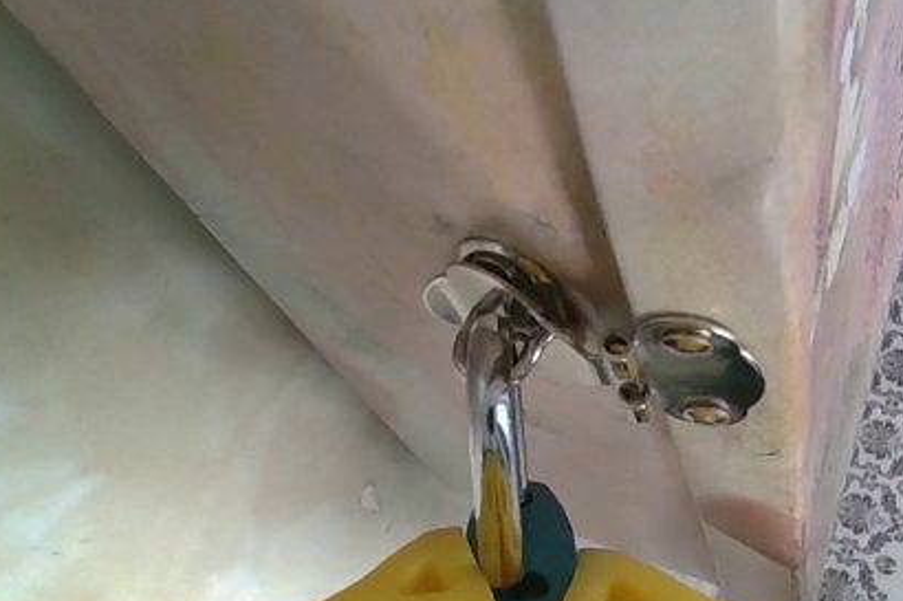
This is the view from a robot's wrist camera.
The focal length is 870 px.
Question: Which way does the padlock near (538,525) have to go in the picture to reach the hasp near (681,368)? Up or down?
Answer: up

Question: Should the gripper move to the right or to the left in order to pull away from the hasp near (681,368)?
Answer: left

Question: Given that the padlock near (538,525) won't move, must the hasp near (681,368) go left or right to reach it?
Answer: left

